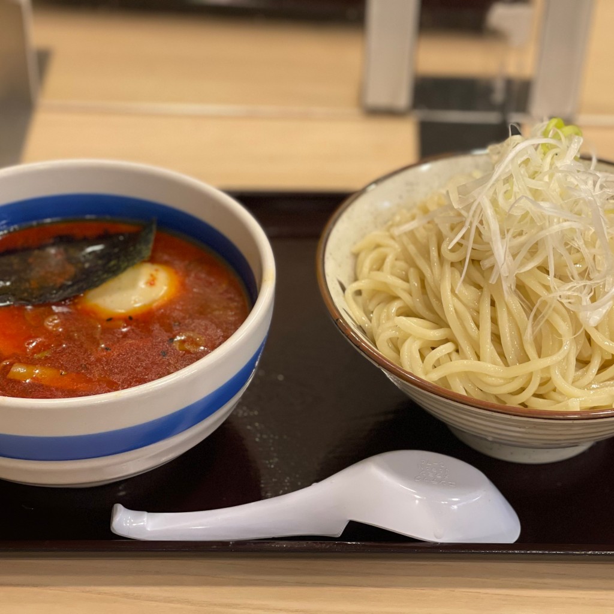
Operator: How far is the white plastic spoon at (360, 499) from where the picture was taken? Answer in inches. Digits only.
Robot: 20
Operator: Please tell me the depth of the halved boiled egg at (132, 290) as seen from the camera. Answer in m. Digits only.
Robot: 0.57
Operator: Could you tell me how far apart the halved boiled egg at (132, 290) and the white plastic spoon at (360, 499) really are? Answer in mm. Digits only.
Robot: 149
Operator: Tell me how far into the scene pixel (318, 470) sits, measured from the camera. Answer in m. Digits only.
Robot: 0.55
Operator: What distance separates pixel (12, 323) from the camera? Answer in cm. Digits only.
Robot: 55
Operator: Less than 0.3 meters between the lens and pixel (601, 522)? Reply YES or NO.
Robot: NO
